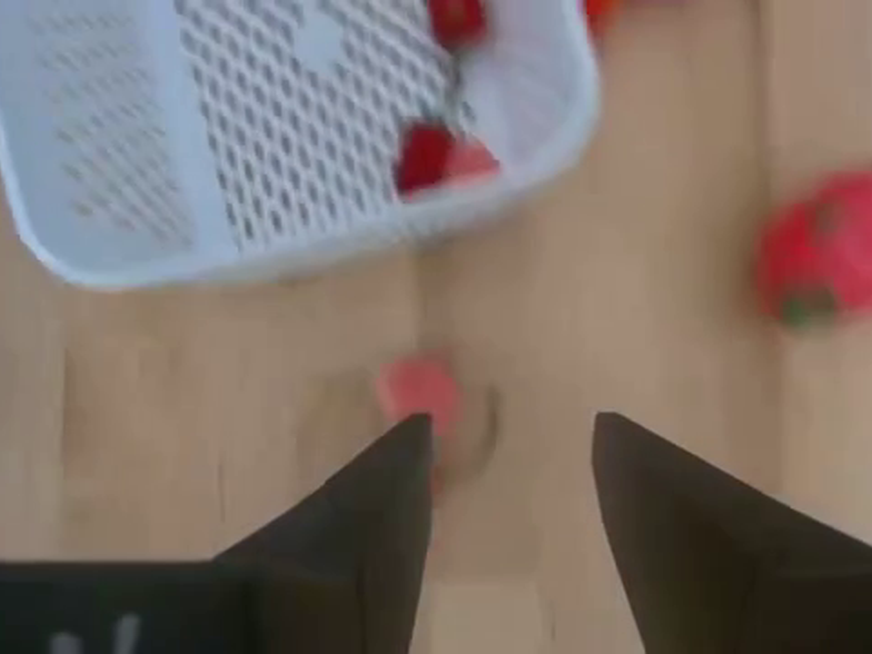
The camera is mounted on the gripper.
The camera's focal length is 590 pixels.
(1) If you want to line up with the white tupperware at x=109, y=166, is it a left or a right move? Return JSON.
Solution: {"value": "left"}
(2) The white tupperware at x=109, y=166 is how far from the camera? (in cm) Return JSON.
Solution: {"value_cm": 21.2}
